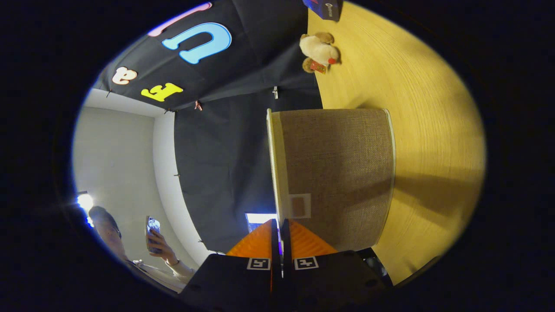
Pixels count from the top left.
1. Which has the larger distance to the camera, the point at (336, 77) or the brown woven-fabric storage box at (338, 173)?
point at (336, 77)
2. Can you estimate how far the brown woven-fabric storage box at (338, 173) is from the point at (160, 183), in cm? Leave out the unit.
234.7
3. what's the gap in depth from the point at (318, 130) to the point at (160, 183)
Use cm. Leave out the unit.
138.7
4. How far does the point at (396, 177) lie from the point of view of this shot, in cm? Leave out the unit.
15.5
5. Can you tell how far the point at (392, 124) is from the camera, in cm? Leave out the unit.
14.9
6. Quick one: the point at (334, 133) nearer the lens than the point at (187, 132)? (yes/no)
Yes.
